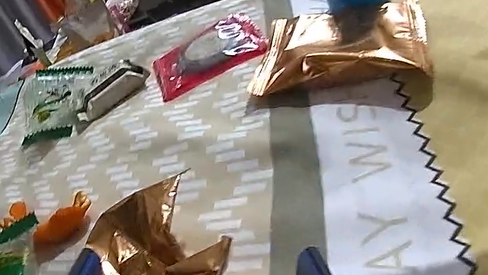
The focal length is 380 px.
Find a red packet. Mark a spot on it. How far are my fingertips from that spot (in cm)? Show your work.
Where the fingertips would meet: pixel (200, 262), depth: about 12.9 cm
Red packet: pixel (233, 39), depth: about 26.3 cm
Forward = object depth - fingertip depth = 26.3 - 12.9 = 13.4 cm
Right of the fingertips: about 2.6 cm
Down from the fingertips: about -12.3 cm
Total distance = sqrt(forward^2 + right^2 + down^2) = sqrt(13.4^2 + 2.6^2 + (-12.3)^2) = 18.4 cm
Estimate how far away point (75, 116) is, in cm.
29.7
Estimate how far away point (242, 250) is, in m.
0.148
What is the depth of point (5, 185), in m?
0.272
